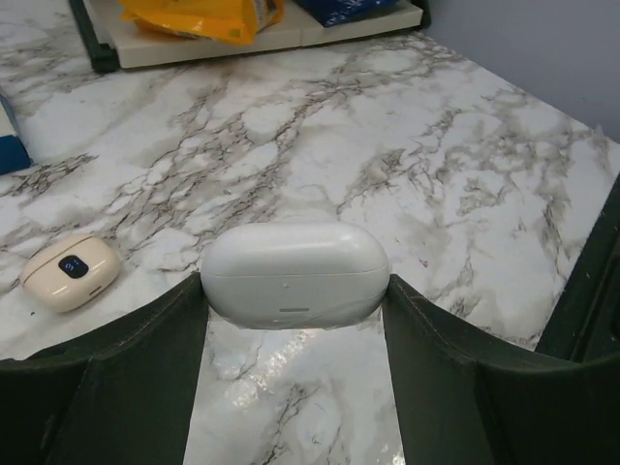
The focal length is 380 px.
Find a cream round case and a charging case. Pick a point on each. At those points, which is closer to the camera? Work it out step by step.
Cream round case: at (68, 273), depth ~ 23.6 cm
Charging case: at (269, 275), depth ~ 12.5 cm
Comparison: 12.5 < 23.6
Answer: charging case
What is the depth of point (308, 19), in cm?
51.8
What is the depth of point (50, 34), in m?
0.426
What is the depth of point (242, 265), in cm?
12.4
